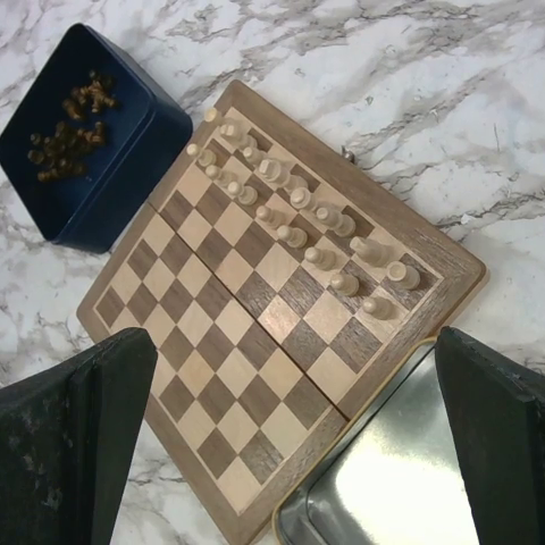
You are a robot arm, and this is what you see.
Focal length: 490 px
Aligning the TCP with the board at pixel column 277, row 358 requires a shift to the left.
Out of the metal tray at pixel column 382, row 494 and the blue box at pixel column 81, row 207, the TCP is closer to the metal tray.
The axial distance from the jaws to the board at pixel column 277, row 358 is 11.8 centimetres.
